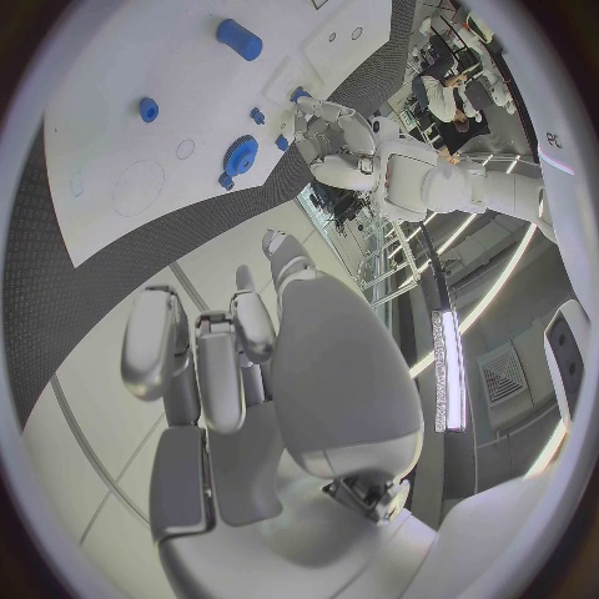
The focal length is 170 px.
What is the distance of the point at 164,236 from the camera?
23.4 cm

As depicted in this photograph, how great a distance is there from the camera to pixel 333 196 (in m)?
1.782

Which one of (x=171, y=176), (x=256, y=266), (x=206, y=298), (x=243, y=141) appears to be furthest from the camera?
(x=256, y=266)

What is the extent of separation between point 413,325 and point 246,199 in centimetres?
283.8

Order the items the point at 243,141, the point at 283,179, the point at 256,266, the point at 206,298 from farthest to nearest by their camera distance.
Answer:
the point at 256,266
the point at 206,298
the point at 283,179
the point at 243,141

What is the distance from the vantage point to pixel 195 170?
0.600 ft

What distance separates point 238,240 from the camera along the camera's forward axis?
111.4 cm

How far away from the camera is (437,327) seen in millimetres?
510

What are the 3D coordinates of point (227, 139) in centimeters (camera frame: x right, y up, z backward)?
(-9.2, 17.9, -18.3)

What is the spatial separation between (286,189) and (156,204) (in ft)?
1.620

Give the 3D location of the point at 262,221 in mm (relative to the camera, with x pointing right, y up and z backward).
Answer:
(-235, 474, -1206)

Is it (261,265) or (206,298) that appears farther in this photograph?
(261,265)

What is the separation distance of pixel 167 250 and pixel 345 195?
1884 mm

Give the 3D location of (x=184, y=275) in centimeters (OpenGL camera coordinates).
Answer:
(-64.0, 11.6, -85.7)

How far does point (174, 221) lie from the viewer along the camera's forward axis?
9.08 inches

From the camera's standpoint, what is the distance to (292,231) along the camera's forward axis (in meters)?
1.297

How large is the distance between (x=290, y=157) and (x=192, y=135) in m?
0.307

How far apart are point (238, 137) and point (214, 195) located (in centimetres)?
10.6

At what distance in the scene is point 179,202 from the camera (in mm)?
207

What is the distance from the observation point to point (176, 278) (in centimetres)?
83.0

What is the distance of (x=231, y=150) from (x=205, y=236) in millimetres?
225

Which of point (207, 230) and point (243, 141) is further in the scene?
point (207, 230)

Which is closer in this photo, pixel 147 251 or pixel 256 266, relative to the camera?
pixel 147 251
